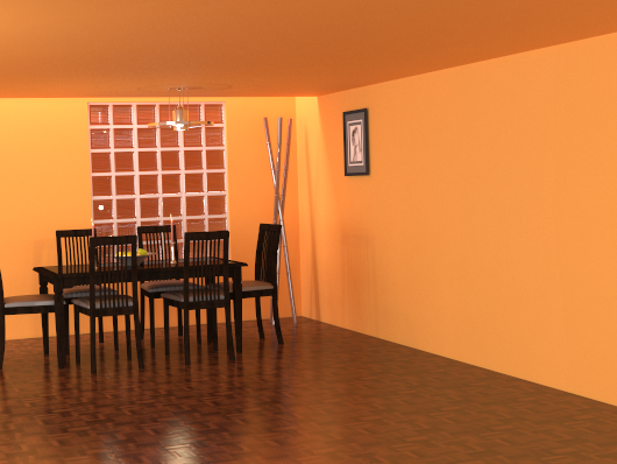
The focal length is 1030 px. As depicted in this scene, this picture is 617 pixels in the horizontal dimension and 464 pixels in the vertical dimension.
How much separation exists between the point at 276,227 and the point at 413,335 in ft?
3.77

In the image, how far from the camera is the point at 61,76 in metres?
5.68

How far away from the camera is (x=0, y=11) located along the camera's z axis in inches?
138

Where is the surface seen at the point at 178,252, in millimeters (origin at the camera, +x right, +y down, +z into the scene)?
(-998, 157, 7885)

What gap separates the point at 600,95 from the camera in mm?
4903

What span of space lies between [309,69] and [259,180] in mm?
2360

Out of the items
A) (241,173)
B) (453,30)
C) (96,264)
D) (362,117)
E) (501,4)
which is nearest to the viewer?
(501,4)

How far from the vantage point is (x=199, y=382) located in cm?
564

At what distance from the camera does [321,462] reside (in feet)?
13.2

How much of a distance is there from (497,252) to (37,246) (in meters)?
3.46

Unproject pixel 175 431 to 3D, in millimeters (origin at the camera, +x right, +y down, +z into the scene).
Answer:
(-591, 885, 4549)

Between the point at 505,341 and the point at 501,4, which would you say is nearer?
the point at 501,4

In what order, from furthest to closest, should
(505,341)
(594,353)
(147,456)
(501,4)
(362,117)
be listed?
(362,117) > (505,341) > (594,353) > (147,456) > (501,4)

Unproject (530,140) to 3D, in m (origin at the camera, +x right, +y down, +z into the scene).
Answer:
(1.14, -0.47, 5.41)

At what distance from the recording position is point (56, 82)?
5983 millimetres

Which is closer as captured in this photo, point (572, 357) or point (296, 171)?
point (572, 357)

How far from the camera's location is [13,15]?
11.9 feet

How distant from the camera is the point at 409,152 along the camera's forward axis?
21.6ft

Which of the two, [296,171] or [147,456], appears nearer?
[147,456]

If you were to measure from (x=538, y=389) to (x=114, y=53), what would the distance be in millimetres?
2676

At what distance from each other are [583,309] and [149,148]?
3.81 metres

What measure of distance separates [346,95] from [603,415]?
11.0ft

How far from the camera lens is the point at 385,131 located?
269 inches
